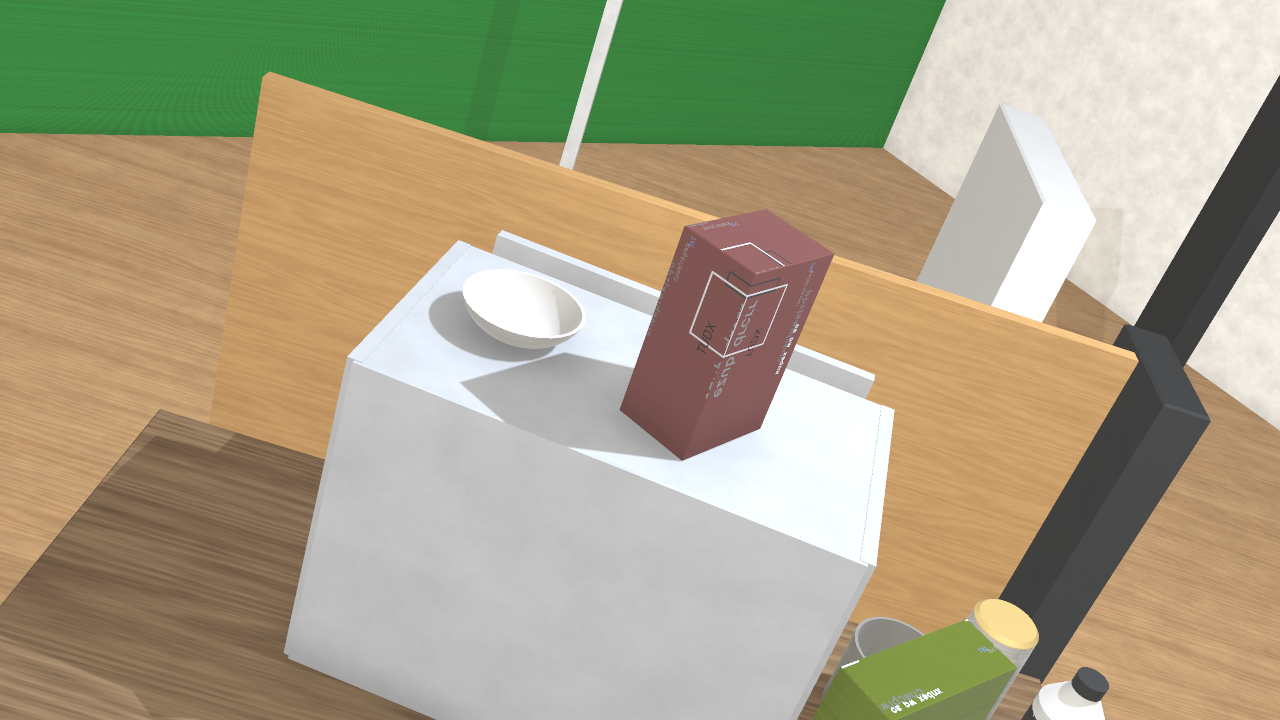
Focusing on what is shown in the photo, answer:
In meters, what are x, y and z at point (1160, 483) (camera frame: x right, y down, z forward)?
(0.829, 0.197, 2.045)

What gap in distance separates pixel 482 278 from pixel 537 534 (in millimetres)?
219

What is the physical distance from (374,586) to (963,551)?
2.612ft

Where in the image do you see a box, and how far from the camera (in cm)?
[724,330], 90.2 cm

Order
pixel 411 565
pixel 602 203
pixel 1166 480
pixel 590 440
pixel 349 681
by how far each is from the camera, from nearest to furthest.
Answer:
1. pixel 590 440
2. pixel 411 565
3. pixel 349 681
4. pixel 602 203
5. pixel 1166 480

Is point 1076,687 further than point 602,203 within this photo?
No

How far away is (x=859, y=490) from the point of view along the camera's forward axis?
994 mm

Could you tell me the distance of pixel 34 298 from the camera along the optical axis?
253.4cm

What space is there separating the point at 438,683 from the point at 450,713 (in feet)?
0.105

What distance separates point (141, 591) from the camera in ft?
3.622

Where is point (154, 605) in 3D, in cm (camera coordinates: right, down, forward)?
(-41.4, 20.9, 109.5)

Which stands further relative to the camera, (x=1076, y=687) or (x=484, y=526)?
(x=1076, y=687)

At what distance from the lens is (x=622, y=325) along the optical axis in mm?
1101

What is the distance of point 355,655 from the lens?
107.1cm

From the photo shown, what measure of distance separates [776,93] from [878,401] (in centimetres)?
309.8

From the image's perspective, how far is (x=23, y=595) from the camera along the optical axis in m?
1.063

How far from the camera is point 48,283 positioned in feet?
8.493

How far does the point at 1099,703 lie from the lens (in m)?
1.170
